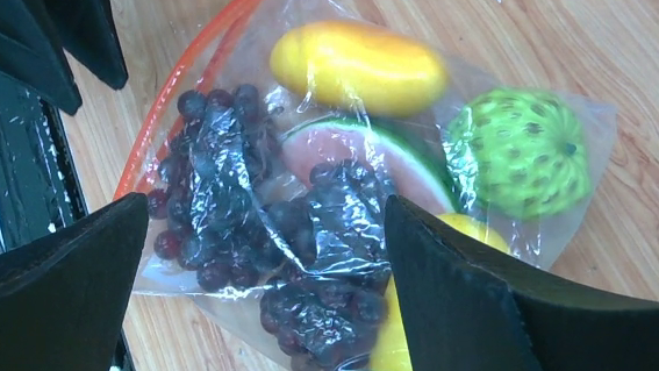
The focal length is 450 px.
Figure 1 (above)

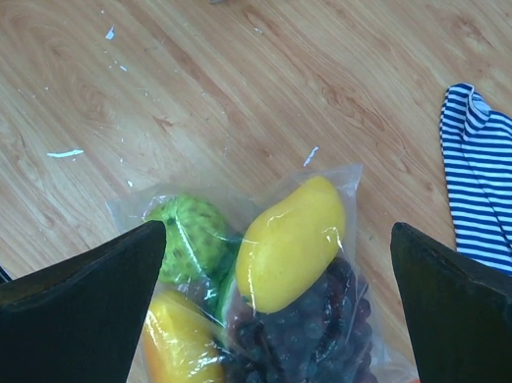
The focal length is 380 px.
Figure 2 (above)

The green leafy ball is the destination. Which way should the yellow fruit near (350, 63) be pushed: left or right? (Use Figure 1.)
right
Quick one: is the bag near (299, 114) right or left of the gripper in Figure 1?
right
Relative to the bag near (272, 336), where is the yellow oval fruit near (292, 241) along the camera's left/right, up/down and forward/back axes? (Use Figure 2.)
right 0.6 inches, up 2.8 inches and forward 0.0 inches
